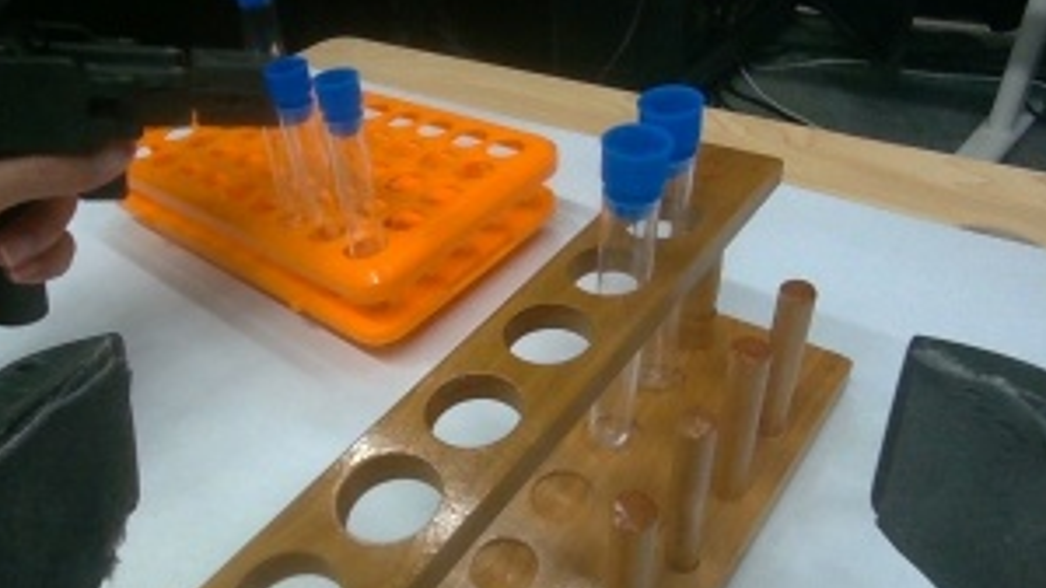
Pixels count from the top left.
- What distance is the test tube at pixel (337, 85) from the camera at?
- approximately 25.3 cm
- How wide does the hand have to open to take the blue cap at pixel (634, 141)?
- approximately 1.4 cm
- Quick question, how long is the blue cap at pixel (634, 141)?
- approximately 2.1 cm
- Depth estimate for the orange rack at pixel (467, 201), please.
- approximately 31.6 cm
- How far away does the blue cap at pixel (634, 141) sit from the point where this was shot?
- approximately 18.3 cm
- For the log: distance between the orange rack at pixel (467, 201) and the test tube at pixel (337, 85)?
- approximately 8.3 cm
